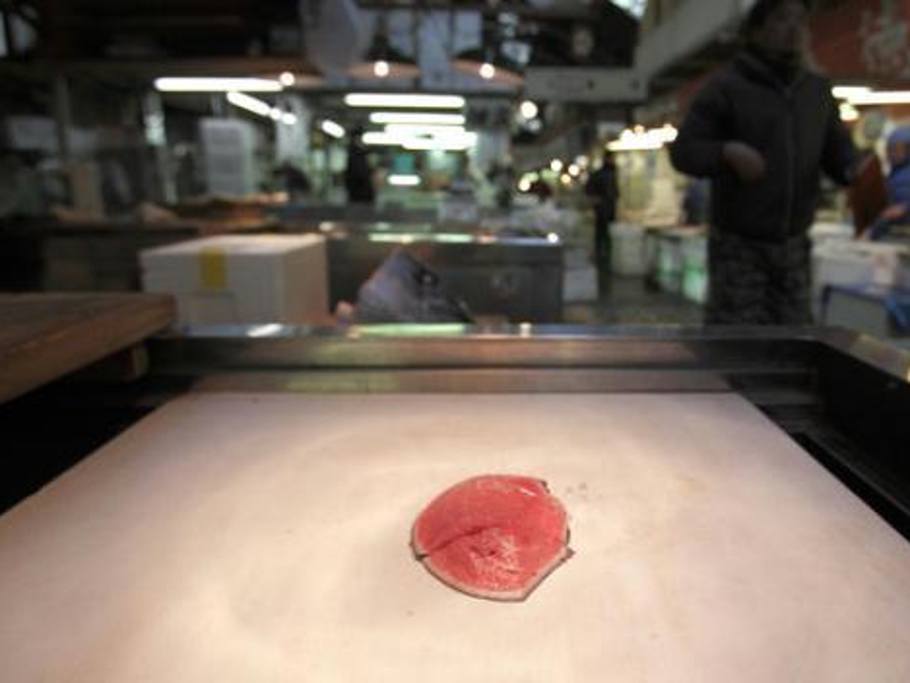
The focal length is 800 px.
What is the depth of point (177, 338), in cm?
220.6
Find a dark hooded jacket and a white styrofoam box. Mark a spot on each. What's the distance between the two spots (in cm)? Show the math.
Dark hooded jacket: at (775, 136), depth ~ 329.5 cm
White styrofoam box: at (243, 278), depth ~ 285.6 cm
Difference across the image ~ 212.6 cm
Depth difference = 329.5 - 285.6 = 43.9 cm
Distance = sqrt(difference across the image**2 + depth difference**2) = sqrt(212.6**2 + 43.9**2) = 217.1 cm
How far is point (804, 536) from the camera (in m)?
1.73
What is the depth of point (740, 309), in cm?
341.8
